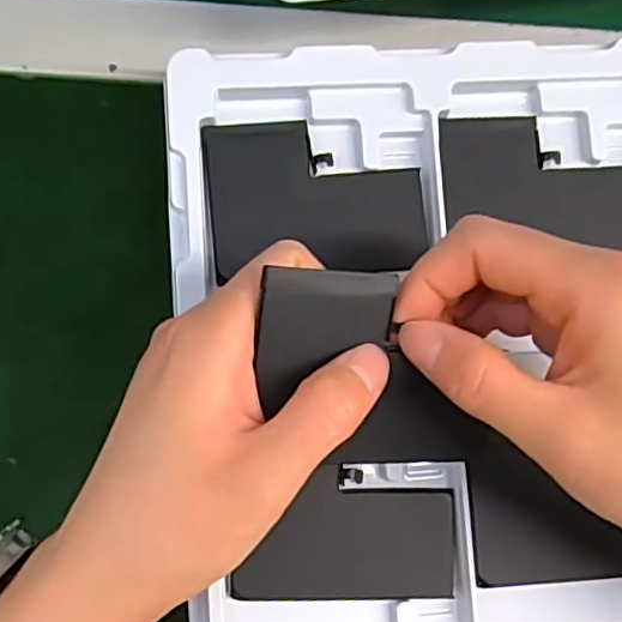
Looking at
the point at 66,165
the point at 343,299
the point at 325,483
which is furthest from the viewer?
the point at 66,165

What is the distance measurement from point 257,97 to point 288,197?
4.3 centimetres

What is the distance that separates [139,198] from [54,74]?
2.69 inches

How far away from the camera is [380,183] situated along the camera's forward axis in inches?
11.85

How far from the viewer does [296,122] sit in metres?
0.299

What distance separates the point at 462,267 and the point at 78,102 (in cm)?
20.7

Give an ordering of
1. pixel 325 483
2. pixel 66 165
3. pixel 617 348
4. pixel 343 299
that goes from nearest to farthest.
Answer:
pixel 617 348, pixel 343 299, pixel 325 483, pixel 66 165

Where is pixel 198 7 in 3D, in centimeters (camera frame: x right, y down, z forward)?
(-5.3, -14.3, 33.3)

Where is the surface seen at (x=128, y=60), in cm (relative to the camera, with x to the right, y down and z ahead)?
(-8.5, -11.7, 32.7)

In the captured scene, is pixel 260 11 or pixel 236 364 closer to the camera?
pixel 236 364

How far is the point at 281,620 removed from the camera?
11.21 inches

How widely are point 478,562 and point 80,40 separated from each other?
289 mm

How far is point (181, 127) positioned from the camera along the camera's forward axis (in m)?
0.287

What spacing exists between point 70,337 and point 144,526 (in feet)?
0.464

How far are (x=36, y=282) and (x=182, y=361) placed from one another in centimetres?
14.6

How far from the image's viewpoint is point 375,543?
11.18 inches

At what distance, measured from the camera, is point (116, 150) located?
0.328 meters

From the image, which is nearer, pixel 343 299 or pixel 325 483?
pixel 343 299

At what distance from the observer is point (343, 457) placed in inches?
11.17

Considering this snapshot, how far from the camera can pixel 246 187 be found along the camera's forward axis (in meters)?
0.294

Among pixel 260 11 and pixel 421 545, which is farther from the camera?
pixel 260 11

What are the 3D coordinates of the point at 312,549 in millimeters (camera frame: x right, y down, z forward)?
(0, 96, 279)

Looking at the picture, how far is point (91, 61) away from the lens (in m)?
0.325
